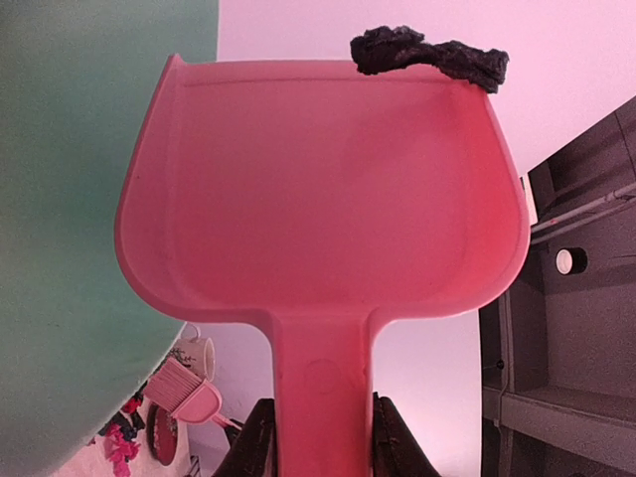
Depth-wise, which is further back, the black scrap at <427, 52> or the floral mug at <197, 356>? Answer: the floral mug
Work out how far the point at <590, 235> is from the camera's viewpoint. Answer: 250.6 centimeters
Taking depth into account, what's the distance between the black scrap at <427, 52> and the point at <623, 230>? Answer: 319.9 centimeters
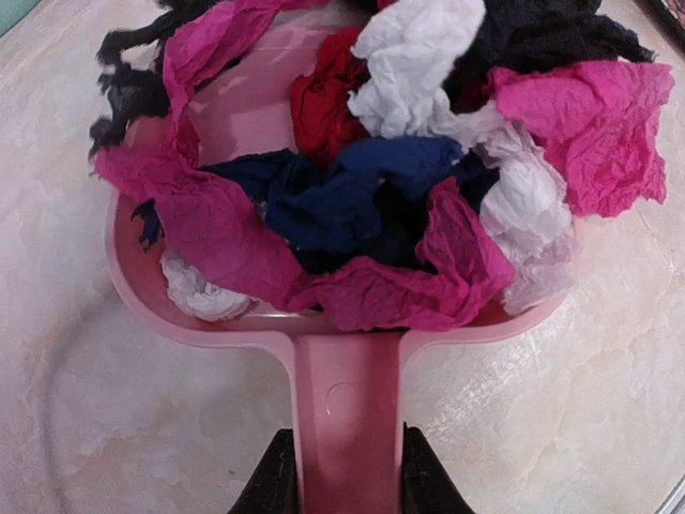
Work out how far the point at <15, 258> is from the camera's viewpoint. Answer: 11.9 centimeters
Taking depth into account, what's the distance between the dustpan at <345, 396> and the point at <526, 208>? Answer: 6.1 centimeters
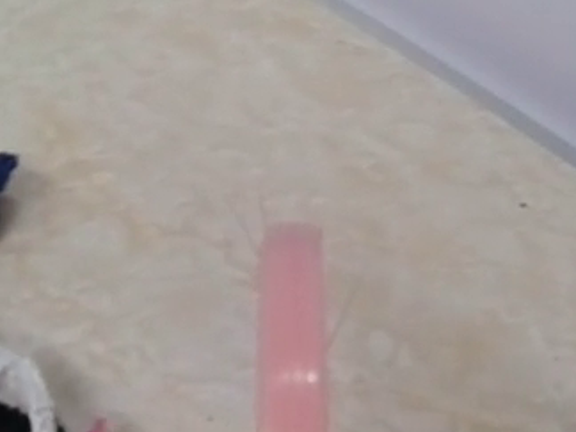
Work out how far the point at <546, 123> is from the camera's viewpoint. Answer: 57.6 centimeters
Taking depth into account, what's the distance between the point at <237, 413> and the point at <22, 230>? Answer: 12.8 centimeters
